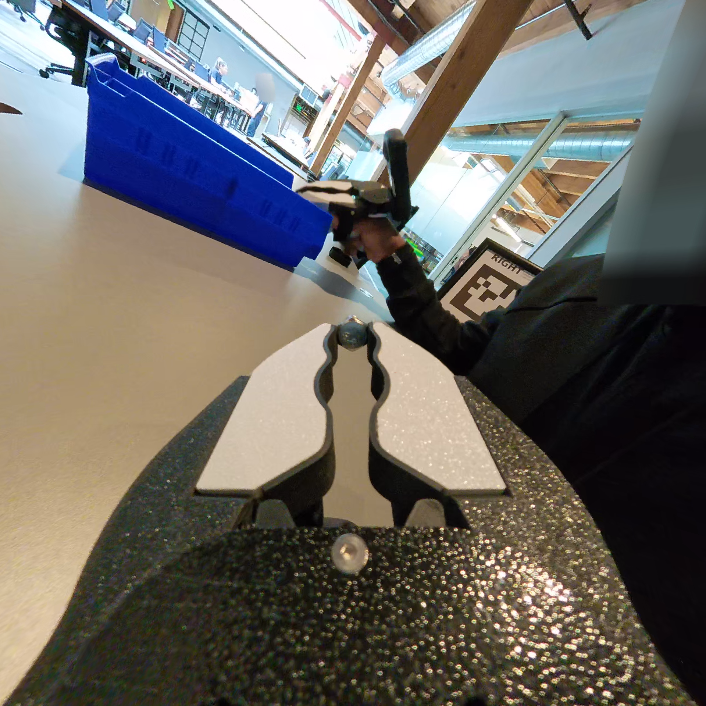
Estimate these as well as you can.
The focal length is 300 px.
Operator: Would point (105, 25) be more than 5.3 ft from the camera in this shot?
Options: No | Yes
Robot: Yes
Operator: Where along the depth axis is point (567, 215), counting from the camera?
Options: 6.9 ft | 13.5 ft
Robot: 6.9 ft
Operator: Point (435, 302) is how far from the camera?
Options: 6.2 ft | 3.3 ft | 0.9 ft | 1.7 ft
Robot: 1.7 ft
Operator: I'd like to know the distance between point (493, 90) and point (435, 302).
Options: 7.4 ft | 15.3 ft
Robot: 15.3 ft
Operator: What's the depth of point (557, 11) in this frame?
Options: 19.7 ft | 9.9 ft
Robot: 9.9 ft
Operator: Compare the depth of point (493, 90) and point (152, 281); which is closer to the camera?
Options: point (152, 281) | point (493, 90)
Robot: point (152, 281)
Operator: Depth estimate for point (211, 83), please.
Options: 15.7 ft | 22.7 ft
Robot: 15.7 ft
